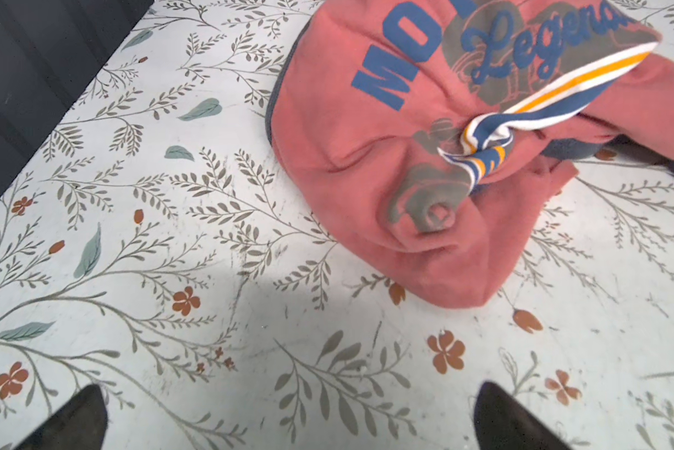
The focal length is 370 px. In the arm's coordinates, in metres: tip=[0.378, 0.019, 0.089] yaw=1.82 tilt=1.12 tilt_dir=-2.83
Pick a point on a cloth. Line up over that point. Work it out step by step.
Cloth: pixel (400, 100)
Spot straight below the gripper: (308, 441)
Offset right in the image ≈ 0.053 m
Offset up in the image ≈ 0.123 m
Image right, in the arm's axes = (cos(yaw), sin(yaw)) = (cos(1.82), sin(1.82)) = (-0.247, 0.969)
Image up, in the arm's axes = (-sin(yaw), cos(yaw)) = (-0.969, -0.247)
Move = offset right × image right + offset up × image up = 0.053 × (-0.247, 0.969) + 0.123 × (-0.969, -0.247) = (-0.132, 0.021) m
Goal = tip + move = (0.378, 0.019) + (-0.132, 0.021) = (0.246, 0.040) m
Length of the move = √((-0.132)² + 0.021²) = 0.134 m
Lined up before the move (within 0.02 m)? 0.134 ≥ 0.02, so no
